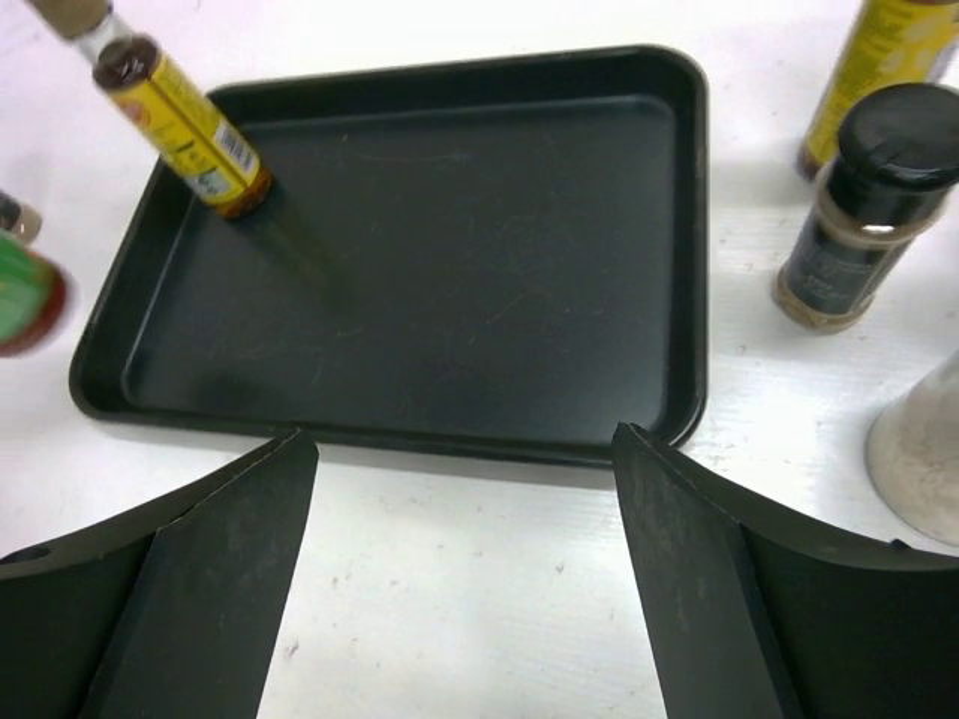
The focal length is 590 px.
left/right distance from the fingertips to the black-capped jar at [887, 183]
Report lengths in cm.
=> Right by 13.2 centimeters.
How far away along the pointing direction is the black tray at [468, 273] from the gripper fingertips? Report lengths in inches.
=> 6.5 inches.
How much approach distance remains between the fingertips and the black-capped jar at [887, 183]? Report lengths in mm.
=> 78 millimeters.
